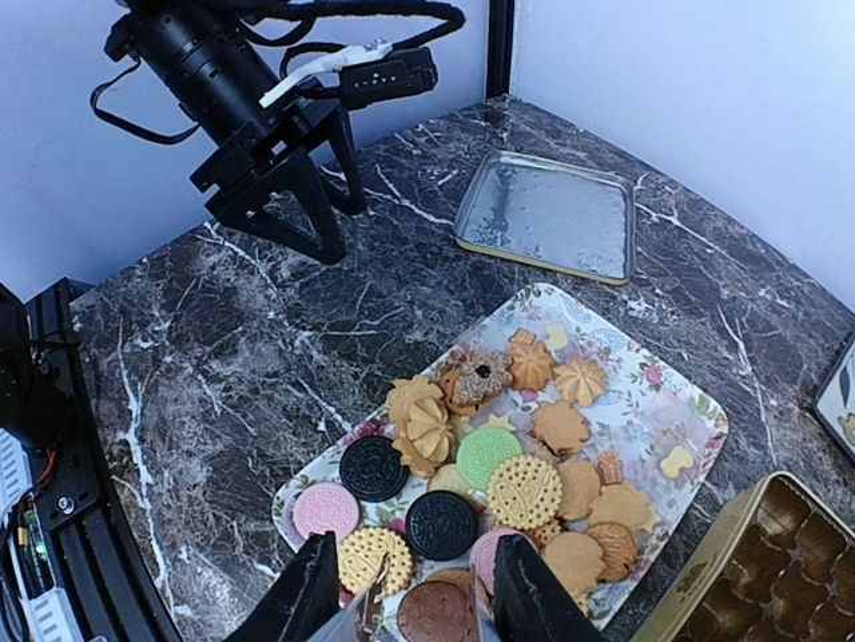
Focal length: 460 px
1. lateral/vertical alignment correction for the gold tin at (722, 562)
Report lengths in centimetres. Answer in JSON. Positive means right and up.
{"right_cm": 17.8, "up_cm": -12.5}
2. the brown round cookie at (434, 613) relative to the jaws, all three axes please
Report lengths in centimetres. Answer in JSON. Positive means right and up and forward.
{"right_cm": 1.1, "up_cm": -15.7, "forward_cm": 6.8}
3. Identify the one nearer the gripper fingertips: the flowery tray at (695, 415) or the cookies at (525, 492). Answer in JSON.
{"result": "cookies"}
